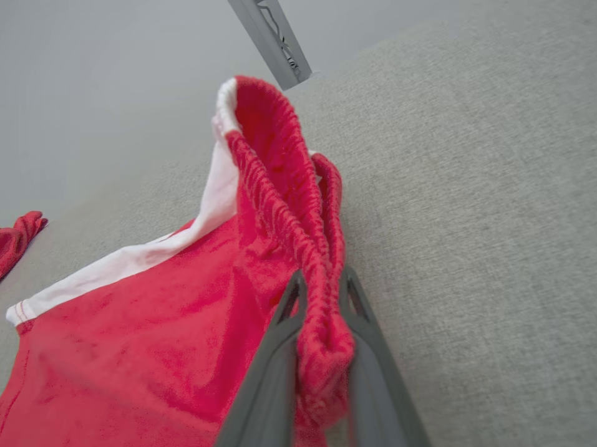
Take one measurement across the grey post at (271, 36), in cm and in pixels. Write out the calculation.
Physical size ≈ 6.5 cm
Endpoints: (256, 46), (289, 26)
Size in pixels = √((289 - 256)² + (46 - 26)²) = 39 px
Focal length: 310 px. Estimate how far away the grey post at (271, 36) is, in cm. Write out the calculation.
Distance = focal length · physical size / size in pixels = 310 · 6.5 / 39 = 51.7 cm
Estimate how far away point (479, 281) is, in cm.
12.4
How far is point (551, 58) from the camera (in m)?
0.174
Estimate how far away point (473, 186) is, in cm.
14.8
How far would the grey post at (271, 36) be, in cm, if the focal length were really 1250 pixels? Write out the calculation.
Distance = focal length · physical size / size in pixels = 1250 · 6.5 / 39 = 208.3 cm
